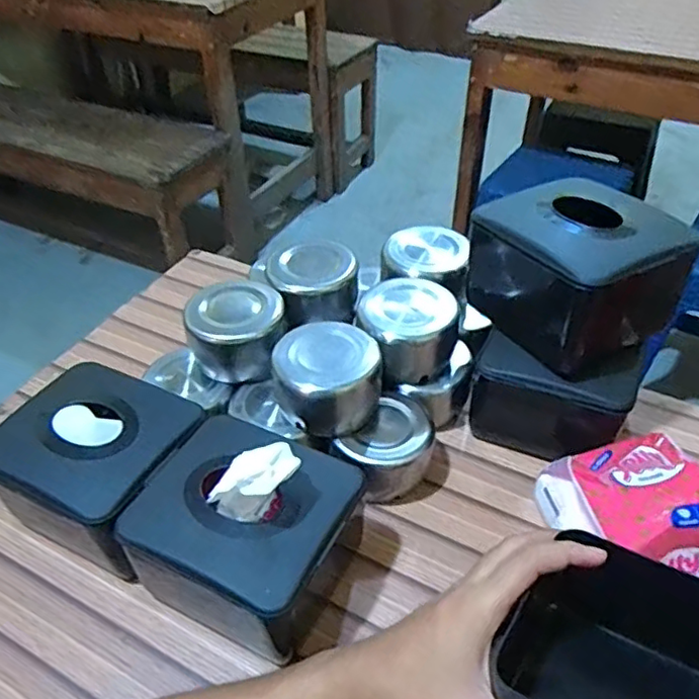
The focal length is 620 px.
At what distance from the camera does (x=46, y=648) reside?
40.2cm

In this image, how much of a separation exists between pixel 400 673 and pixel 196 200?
5.116 ft

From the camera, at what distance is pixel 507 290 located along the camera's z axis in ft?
1.797

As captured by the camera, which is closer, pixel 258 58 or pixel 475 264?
pixel 475 264

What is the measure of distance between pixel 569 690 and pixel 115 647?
294 mm

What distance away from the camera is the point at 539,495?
1.537ft

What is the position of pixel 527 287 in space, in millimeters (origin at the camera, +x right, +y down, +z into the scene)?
(153, -51, 548)

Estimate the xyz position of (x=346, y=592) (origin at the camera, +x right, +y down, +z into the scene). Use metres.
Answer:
(-0.002, 0.172, 0.428)

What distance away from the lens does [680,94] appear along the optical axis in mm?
1258

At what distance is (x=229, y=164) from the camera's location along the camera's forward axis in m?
1.766

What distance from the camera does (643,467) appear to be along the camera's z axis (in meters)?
0.420

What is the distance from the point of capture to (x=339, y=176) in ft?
7.697

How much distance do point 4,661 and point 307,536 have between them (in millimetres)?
227

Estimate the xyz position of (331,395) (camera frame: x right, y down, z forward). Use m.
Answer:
(-0.014, 0.034, 0.452)

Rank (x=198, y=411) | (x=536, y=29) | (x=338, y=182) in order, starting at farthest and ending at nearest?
1. (x=338, y=182)
2. (x=536, y=29)
3. (x=198, y=411)

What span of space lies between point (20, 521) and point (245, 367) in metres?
0.216

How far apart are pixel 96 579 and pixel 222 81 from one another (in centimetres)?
144.5

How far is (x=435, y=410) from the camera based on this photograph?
528 mm

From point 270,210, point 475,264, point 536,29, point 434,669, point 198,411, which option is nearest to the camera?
point 434,669

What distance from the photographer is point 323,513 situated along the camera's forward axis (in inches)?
14.81

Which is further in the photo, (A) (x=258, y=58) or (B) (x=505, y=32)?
(A) (x=258, y=58)

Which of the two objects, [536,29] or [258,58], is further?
[258,58]

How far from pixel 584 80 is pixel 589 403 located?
105.4 centimetres
